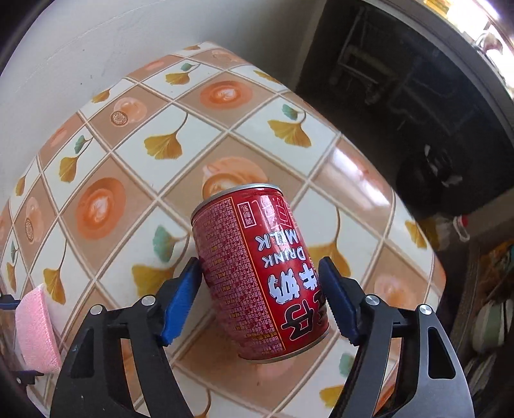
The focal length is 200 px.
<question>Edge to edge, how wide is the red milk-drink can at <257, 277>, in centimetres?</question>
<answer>5.6 centimetres</answer>
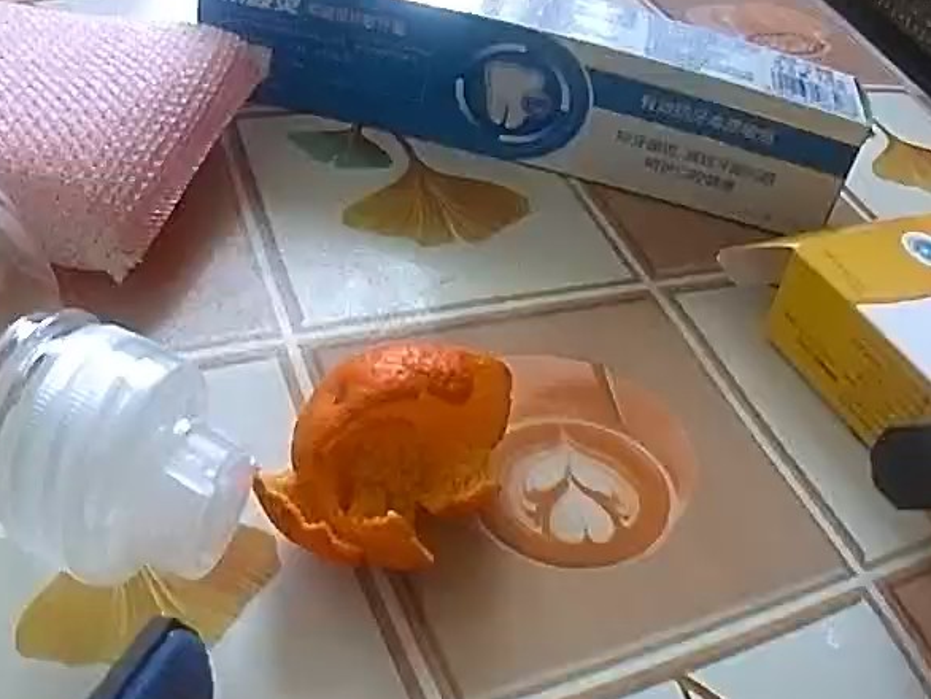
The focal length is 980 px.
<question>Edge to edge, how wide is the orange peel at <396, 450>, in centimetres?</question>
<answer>3.8 centimetres</answer>
